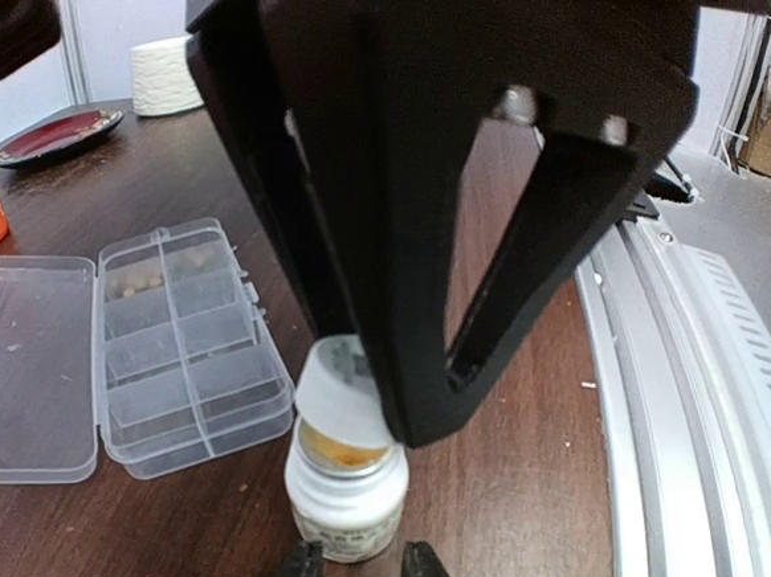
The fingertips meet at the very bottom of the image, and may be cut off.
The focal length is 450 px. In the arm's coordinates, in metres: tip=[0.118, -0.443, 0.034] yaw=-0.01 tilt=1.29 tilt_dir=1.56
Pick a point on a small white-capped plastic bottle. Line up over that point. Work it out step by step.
Small white-capped plastic bottle: at (345, 469)
Where the gripper would land: (363, 561)
Gap right in the picture: about -0.004 m
Gap up in the picture: about 0.012 m
Picture right, in the arm's axes = (cos(yaw), sin(yaw)) = (cos(-0.01), sin(-0.01)) = (1.000, -0.010)
Picture up, in the arm's axes = (-sin(yaw), cos(yaw)) = (0.010, 1.000)
Move = gap right * picture right + gap up * picture up = -0.004 * (1.000, -0.010) + 0.012 * (0.010, 1.000) = (-0.004, 0.012) m
Goal = tip + move = (0.118, -0.443) + (-0.004, 0.012) = (0.114, -0.431) m
Distance to move = sqrt((-0.004)^2 + 0.012^2) = 0.013 m
Already lined up (within 0.02 m)? 0.013 < 0.02, so yes
